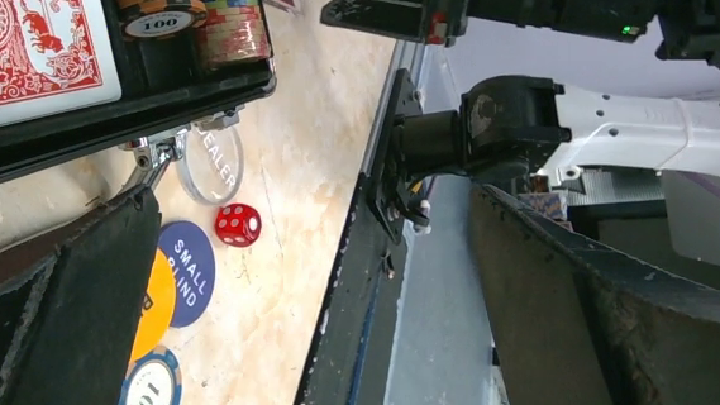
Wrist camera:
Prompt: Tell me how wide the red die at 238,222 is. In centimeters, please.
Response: 2

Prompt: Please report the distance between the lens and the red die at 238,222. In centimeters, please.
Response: 28

